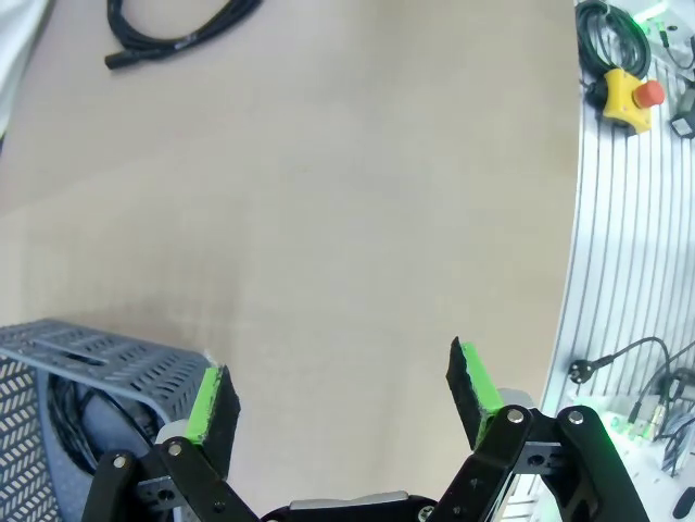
The spot at x=106, y=195 lies at roughly 12.0 in from the camera.
The distance between the camera and the spot at x=48, y=318 comes out to 12.1 in.
In camera coordinates, the spot at x=358, y=70 has a depth of 12.3 in.
The spot at x=547, y=243 has a depth from the camera of 13.1 in.
